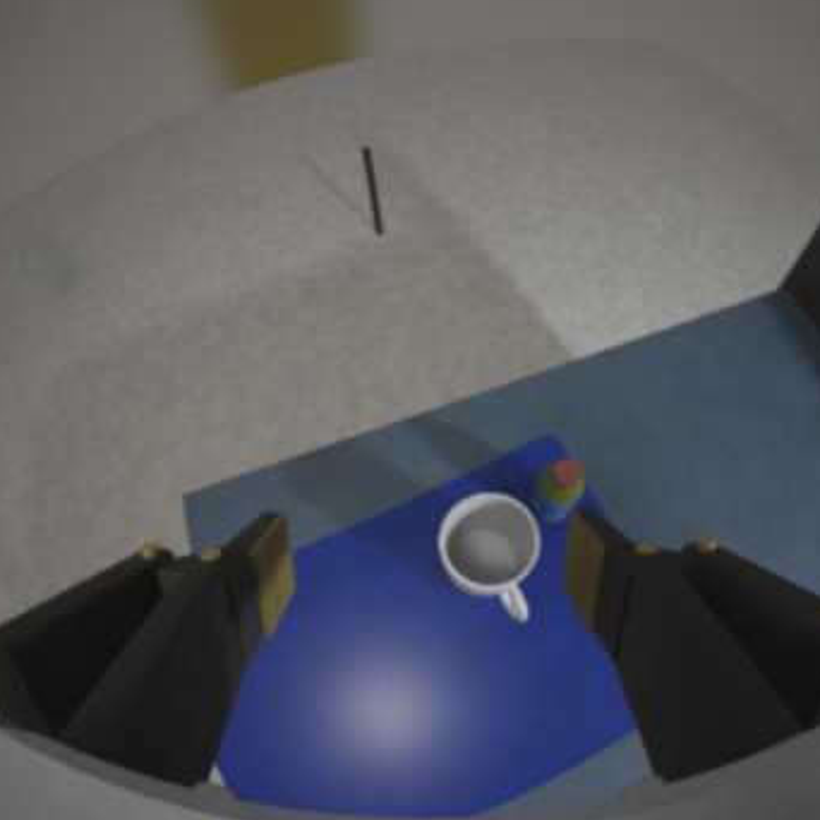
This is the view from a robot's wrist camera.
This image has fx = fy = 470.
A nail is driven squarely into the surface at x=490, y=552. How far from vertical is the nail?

0°

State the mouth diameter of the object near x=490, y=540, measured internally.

3.5 inches

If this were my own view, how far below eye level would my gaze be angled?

61°

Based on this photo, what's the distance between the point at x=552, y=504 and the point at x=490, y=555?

4.0 inches

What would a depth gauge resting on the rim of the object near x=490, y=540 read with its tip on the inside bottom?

4.7 inches

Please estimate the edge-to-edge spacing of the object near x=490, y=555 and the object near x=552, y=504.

1.6 inches

